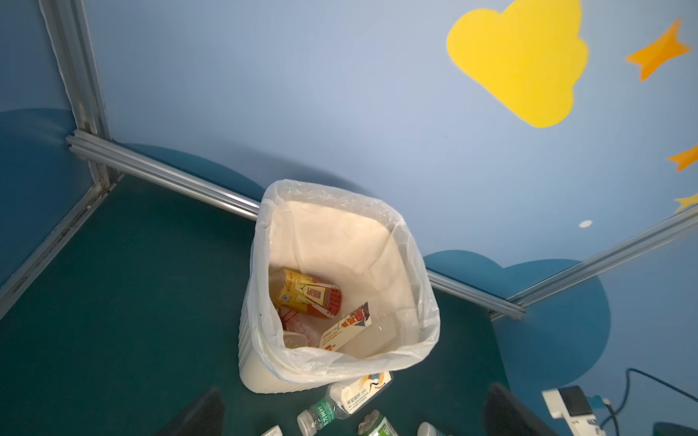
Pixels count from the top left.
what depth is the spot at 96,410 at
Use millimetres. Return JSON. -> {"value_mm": 359}
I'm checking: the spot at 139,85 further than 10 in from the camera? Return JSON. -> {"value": true}
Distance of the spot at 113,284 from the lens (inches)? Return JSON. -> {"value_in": 17.6}
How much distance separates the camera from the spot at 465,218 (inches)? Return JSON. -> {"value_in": 24.7}
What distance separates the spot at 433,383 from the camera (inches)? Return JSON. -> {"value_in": 24.5}
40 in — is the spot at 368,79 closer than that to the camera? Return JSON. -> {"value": true}
